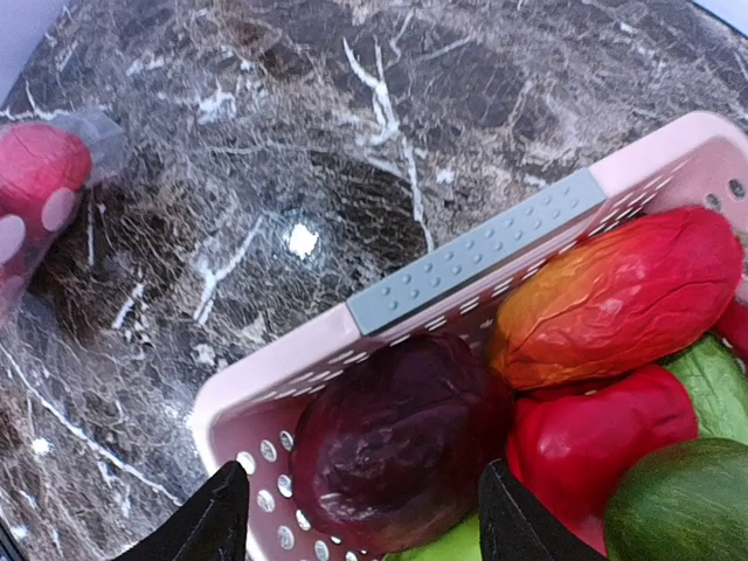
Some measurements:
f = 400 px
**In which direction and by how much should the end effector translate sideways to align with the basket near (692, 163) in centimeters?**
10.9 cm to the right.

**Would you say the grey plastic handle strip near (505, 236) is less than 20 cm from the gripper's fingertips?**
Yes.

**Would the gripper have to move left or right to meet the red pepper near (573, 444)?**
The answer is right.

